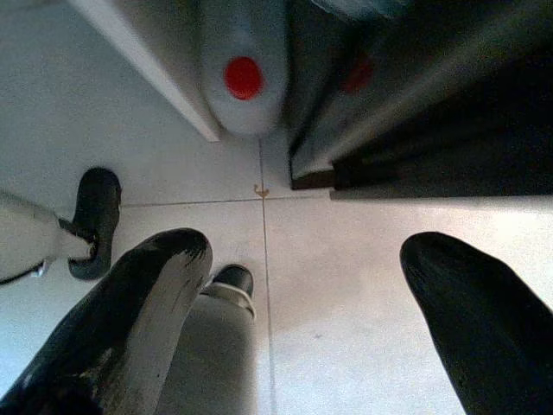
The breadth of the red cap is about 5 centimeters.
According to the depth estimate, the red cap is 40 centimeters from the camera.
